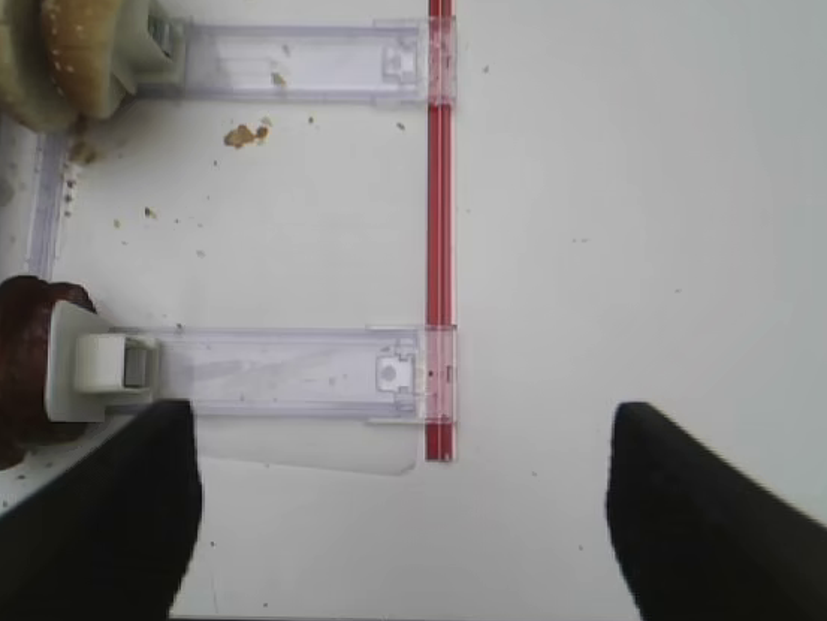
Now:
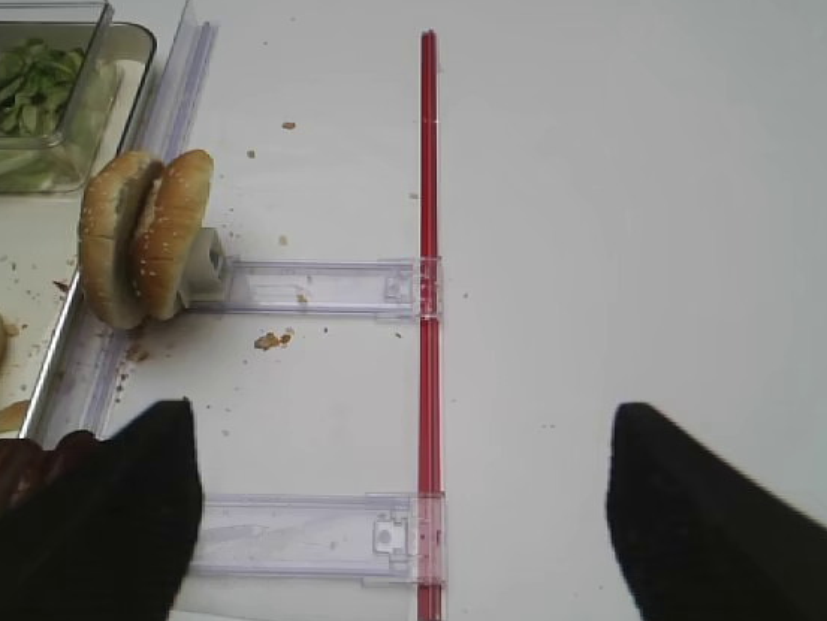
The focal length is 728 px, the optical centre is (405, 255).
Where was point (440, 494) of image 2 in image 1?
[451, 327]
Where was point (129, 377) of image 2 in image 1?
[77, 185]
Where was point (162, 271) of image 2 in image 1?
[82, 65]
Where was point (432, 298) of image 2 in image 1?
[444, 76]
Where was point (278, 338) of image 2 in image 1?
[253, 133]
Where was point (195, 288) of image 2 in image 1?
[138, 68]
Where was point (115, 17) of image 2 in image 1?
out of view
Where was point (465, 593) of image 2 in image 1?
[479, 430]
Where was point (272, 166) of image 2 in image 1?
out of view
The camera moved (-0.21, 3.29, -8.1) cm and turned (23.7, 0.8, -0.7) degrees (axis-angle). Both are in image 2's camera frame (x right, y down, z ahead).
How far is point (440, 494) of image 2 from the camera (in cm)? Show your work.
Same point in image 1: (451, 327)
Lens distortion: small
Without the rotation = (451, 327) rotated by (-23.7, -0.8, 0.7) degrees = (443, 665)
Shift in y = 665 - 494 = 171 px
Pixels from centre = 665 - 255 = 410 px
Depth = (focal length × move down - pixels from centre × move ahead) / shift = (728 × 3.29 - 410 × (-8.1)) / 171 = (2395.12 - (-3321)) / 171 = 5716.12 / 171 = 33.4 cm
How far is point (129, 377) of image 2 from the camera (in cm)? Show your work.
Same point in image 1: (77, 185)
Lens distortion: small
Without the rotation = (77, 185) rotated by (-23.7, -0.8, 0.7) degrees = (48, 491)
Shift in y = 491 - 377 = 114 px
Pixels from centre = 491 - 255 = 236 px
Depth = (focal length × move down - pixels from centre × move ahead) / shift = (728 × 3.29 - 236 × (-8.1)) / 114 = (2395.12 - (-1911.6)) / 114 = 4306.72 / 114 = 37.8 cm
